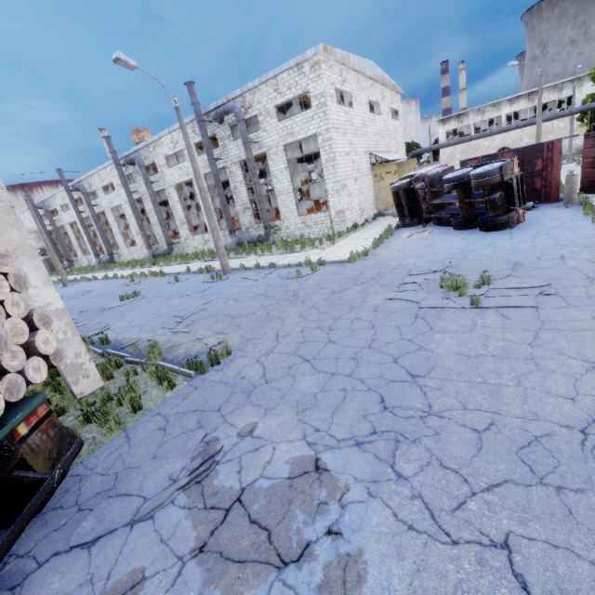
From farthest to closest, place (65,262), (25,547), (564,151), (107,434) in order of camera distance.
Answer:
(65,262) → (564,151) → (107,434) → (25,547)

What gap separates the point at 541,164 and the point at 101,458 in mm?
21824

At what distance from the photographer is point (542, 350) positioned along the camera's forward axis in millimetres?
5023

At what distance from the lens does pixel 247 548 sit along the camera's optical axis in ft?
10.3

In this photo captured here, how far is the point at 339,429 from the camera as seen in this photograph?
14.3 feet

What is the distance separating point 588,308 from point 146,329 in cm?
1233

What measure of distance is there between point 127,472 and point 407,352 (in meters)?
5.15

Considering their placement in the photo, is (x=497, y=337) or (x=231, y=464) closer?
(x=231, y=464)

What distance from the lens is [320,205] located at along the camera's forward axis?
25.0m

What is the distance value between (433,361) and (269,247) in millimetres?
17115

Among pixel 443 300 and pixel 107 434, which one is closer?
pixel 107 434

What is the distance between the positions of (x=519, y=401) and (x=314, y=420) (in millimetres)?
2906

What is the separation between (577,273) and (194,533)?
9.71 m

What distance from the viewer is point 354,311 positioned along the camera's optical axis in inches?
324

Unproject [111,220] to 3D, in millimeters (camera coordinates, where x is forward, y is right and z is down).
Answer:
(37938, -23770, -9781)

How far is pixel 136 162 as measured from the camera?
102 feet

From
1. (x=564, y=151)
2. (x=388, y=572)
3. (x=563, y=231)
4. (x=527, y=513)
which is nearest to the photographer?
(x=388, y=572)

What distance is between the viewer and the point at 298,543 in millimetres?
3061

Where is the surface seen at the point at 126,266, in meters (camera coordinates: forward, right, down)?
(33.00, -18.92, -3.45)

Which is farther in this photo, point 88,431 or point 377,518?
point 88,431

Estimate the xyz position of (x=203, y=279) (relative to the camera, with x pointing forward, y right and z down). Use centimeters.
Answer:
(1728, -548, -105)

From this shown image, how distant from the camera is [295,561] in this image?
292 centimetres

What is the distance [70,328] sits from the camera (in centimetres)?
682
